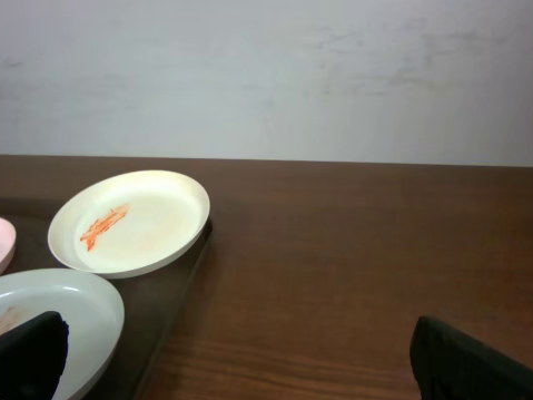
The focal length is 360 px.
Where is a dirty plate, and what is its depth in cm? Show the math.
Pixel: (127, 226)
Opposite edges: (49, 245), (209, 204)
Size in pixels = sqrt((209 - 49)^2 + (245 - 204)^2) = 165 px
Actual size: about 18.5 cm
Depth = focal length * actual size / size in pixels = 360 * 18.5 / 165 = 40.4 cm
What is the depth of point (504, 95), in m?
0.509
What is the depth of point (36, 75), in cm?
63.7
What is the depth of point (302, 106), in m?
0.574
